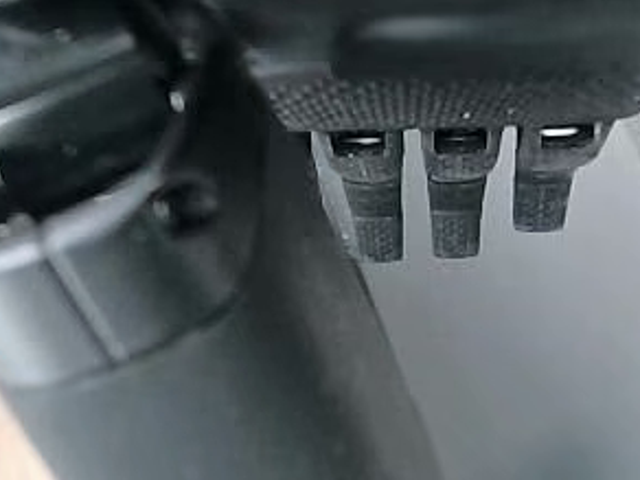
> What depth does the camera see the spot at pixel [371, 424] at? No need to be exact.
7 cm from the camera.
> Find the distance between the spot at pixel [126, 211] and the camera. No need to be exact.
That's 5 cm.
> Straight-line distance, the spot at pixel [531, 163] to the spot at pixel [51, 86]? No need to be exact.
10 cm or so.
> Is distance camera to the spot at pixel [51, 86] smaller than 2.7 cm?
No.
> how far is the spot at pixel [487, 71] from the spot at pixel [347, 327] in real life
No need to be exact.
About 3 cm, straight-line.
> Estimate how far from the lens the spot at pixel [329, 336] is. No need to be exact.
I'd say 7 cm.
